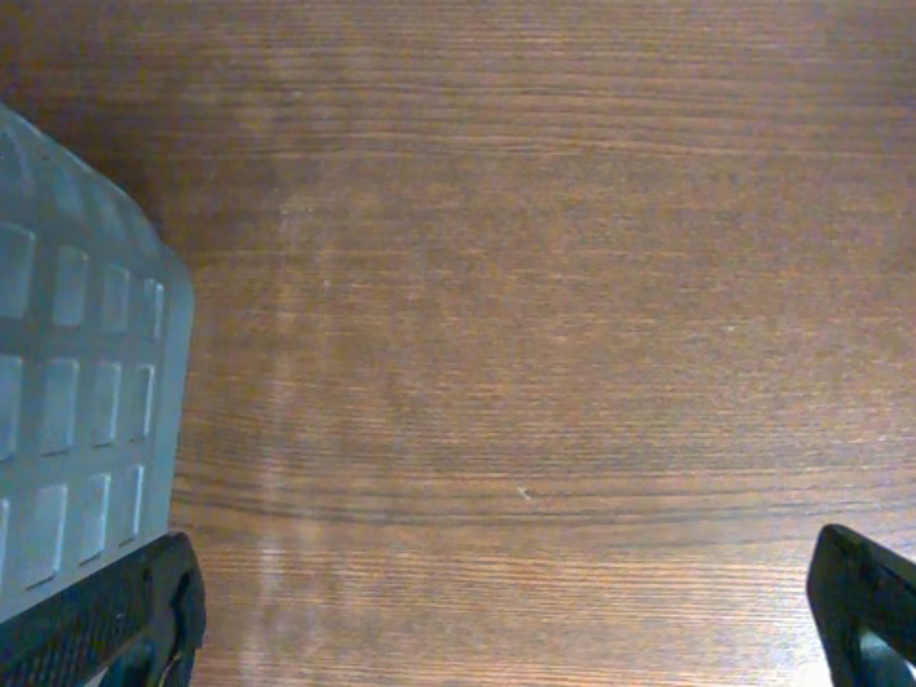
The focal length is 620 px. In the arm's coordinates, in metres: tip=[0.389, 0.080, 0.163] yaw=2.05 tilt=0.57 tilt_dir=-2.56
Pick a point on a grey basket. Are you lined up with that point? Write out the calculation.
Grey basket: pixel (46, 296)
Where the gripper would land: (532, 466)
Error right in the image ≈ -0.132 m
Error up in the image ≈ 0.053 m
Image right, in the arm's axes = (cos(yaw), sin(yaw)) = (cos(2.05), sin(2.05)) = (-0.461, 0.887)
Image up, in the arm's axes = (-sin(yaw), cos(yaw)) = (-0.887, -0.461)
Move = error right · image right + error up · image up = -0.132 · (-0.461, 0.887) + 0.053 · (-0.887, -0.461) = (0.014, -0.142) m
Goal = tip + move = (0.389, 0.080) + (0.014, -0.142) = (0.403, -0.062) m
Length of the move = √(0.014² + (-0.142)²) = 0.143 m
Lined up (within 0.02 m)? 0.143 ≥ 0.02, so no
